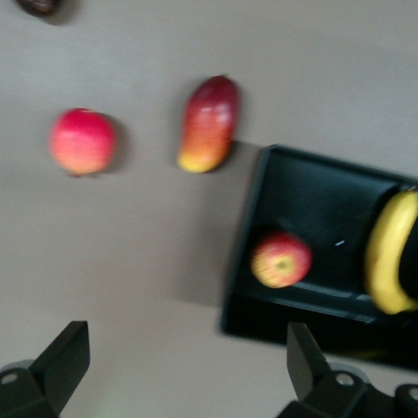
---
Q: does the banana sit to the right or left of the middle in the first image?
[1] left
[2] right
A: 2
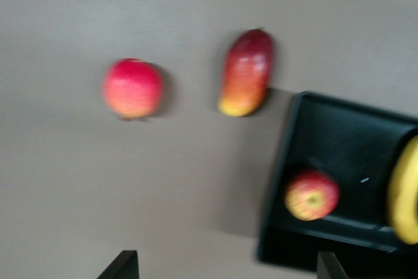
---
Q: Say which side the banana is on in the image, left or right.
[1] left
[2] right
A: 2
